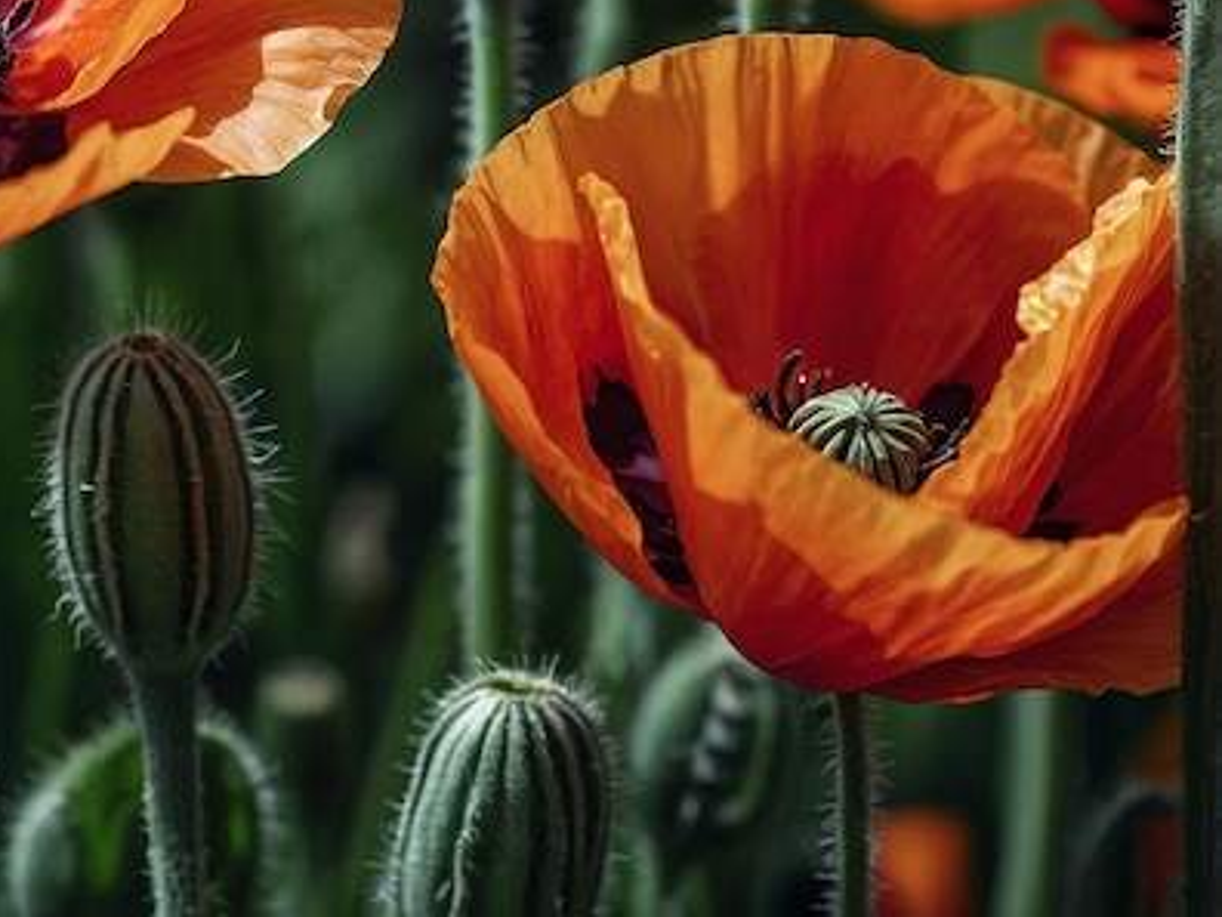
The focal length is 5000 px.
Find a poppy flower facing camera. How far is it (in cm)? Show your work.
Pixel: (840, 362)
Edges: (495, 152), (1180, 572)
Span in the image = √((1180 − 495)² + (572 − 152)²) = 804 px
Real span ≈ 7.3 cm
Depth = focal length × real span ÷ span in the image = 5000 × 7.3 ÷ 804 = 45.4 cm
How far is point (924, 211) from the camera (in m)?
0.472
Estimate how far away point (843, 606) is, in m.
0.430
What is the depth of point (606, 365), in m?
0.471
